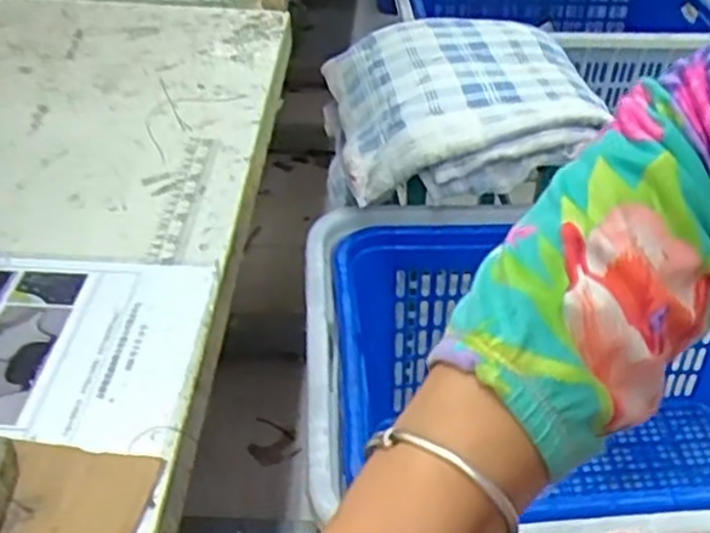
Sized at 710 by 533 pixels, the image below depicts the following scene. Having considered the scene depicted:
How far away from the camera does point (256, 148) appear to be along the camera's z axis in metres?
0.64

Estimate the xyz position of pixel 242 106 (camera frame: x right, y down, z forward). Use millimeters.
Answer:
(-96, -137, 685)

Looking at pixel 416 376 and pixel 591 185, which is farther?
pixel 416 376

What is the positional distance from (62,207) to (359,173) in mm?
590

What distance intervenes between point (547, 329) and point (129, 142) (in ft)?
1.50

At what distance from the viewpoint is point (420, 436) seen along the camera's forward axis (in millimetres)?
256

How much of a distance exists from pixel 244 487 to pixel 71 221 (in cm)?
79.4

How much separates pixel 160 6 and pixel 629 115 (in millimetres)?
658

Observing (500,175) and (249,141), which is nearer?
(249,141)

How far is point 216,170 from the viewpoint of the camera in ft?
1.97

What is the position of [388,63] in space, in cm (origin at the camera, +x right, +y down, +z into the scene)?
(5.9, -32.5, 126.2)

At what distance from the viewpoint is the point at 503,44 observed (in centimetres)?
130.4

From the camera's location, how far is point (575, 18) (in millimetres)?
2222

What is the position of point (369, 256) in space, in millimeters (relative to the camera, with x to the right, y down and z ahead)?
(24, -13, 1133)

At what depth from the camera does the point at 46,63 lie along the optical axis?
28.91 inches

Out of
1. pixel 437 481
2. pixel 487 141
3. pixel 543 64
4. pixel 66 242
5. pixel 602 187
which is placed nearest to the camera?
pixel 437 481

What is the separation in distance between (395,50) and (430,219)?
0.32 m

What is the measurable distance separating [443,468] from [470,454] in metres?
0.01

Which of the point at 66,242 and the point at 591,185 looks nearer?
the point at 591,185

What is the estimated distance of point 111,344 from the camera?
1.488 ft

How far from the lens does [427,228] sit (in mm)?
1151

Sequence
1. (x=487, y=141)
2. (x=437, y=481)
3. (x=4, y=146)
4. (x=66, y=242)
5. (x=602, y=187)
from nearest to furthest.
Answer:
1. (x=437, y=481)
2. (x=602, y=187)
3. (x=66, y=242)
4. (x=4, y=146)
5. (x=487, y=141)

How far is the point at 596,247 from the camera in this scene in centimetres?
27.7
